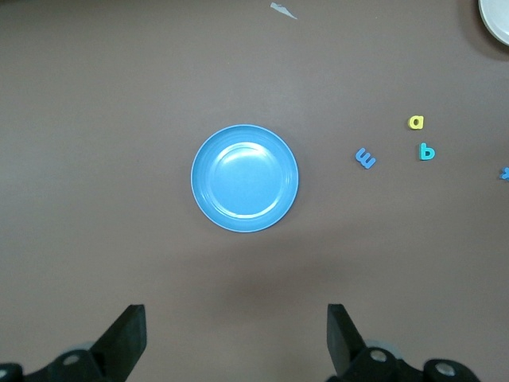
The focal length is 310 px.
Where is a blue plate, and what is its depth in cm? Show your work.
Location: (244, 173)
Edges: (191, 178), (297, 178)
Span in pixels = 297 - 191 = 106 px
Physical span: about 19.7 cm
Depth = focal length * physical span / span in pixels = 310 * 19.7 / 106 = 57.6 cm
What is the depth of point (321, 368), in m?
0.619
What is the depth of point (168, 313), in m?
0.618
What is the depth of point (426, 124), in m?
0.572
